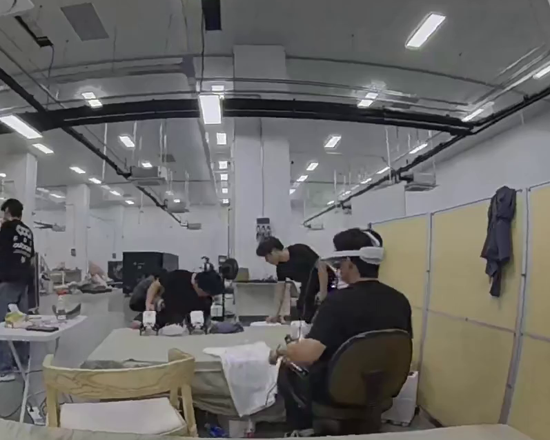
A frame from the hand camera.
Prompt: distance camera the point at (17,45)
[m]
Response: ~5.84 m

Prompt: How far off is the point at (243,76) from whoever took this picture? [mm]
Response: ~7065 mm

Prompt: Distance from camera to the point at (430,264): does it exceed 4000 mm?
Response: no

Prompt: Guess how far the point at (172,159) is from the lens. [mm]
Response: ~7629 mm

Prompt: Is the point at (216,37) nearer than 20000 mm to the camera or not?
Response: yes

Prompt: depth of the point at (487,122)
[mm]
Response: ~6770 mm

